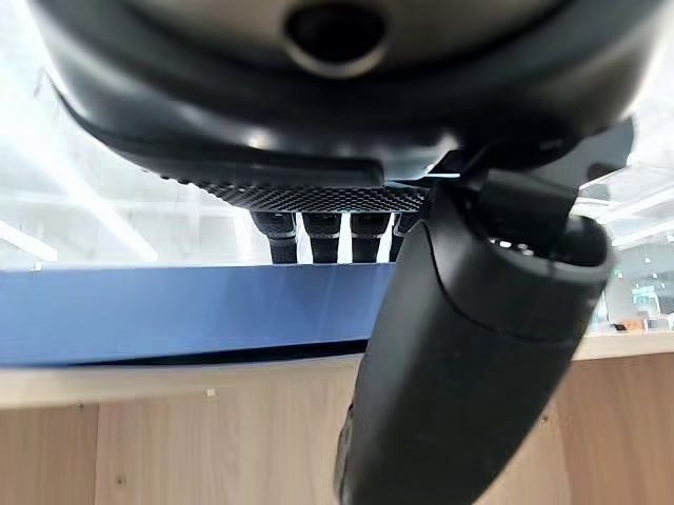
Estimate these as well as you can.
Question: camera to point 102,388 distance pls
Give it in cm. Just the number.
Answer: 9.6

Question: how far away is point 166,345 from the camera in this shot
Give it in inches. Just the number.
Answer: 3.7

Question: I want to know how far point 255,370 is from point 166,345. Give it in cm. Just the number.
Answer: 2.7

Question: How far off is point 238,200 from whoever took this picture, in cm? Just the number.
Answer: 9.1

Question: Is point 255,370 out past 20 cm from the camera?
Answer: no

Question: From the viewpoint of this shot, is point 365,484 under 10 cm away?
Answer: yes

